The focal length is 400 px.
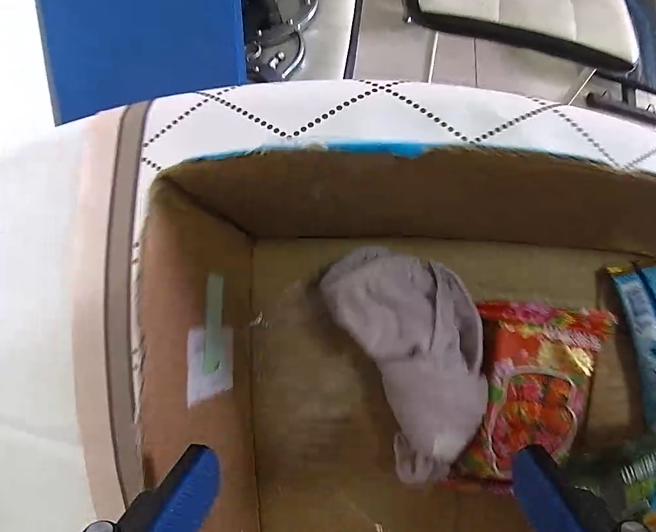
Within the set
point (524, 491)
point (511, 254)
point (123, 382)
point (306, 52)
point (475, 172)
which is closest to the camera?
point (524, 491)

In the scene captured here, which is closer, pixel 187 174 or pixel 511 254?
pixel 187 174

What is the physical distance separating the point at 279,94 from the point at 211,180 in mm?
134

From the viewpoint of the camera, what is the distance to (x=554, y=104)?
0.209 m

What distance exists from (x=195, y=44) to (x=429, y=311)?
1.718 feet

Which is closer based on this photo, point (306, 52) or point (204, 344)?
point (204, 344)

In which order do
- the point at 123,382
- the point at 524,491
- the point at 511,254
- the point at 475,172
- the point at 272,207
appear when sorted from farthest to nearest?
the point at 123,382 → the point at 511,254 → the point at 272,207 → the point at 475,172 → the point at 524,491

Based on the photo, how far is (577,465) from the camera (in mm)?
153

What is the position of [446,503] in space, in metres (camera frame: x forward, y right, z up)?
(0.190, 0.067, -0.136)

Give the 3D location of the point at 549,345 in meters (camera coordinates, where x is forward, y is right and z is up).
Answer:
(0.169, 0.108, -0.036)

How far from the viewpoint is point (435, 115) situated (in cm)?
21.8

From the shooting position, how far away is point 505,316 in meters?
0.175

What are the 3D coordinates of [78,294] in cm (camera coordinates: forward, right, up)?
(24.1, -17.8, -1.2)

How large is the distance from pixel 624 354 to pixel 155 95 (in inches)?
24.03

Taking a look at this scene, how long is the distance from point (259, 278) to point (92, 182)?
0.510 feet

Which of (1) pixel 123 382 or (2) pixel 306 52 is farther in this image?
(2) pixel 306 52

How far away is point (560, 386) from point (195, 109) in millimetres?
272

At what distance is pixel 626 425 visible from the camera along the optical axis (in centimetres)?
18.0

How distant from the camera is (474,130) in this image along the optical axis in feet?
0.703

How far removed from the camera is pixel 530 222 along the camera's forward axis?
15.5cm

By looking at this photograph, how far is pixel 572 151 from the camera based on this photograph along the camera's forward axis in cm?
20.5

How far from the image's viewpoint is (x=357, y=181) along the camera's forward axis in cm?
12.6

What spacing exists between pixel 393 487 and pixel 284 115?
22.9 cm
